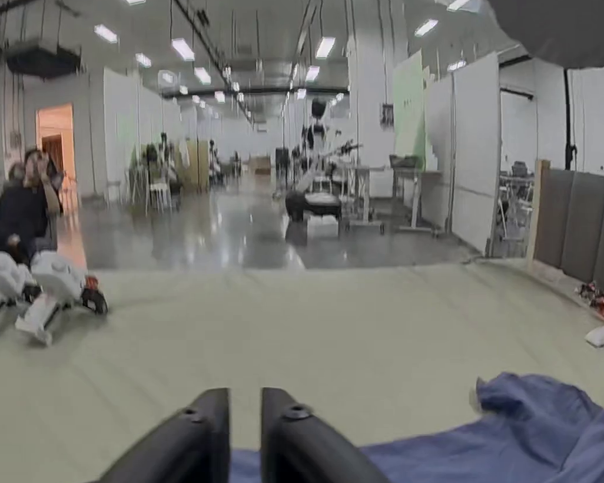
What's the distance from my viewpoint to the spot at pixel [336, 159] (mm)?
4253 mm or so.
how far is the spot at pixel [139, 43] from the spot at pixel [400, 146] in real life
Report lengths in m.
The distance is about 5.973 m.
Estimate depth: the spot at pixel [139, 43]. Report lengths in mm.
Depth: 5941 mm.
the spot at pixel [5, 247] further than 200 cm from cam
Nope.
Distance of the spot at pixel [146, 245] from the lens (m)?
It's roughly 3.281 m from the lens.
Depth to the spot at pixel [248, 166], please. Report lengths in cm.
Looks like 675.5 cm.
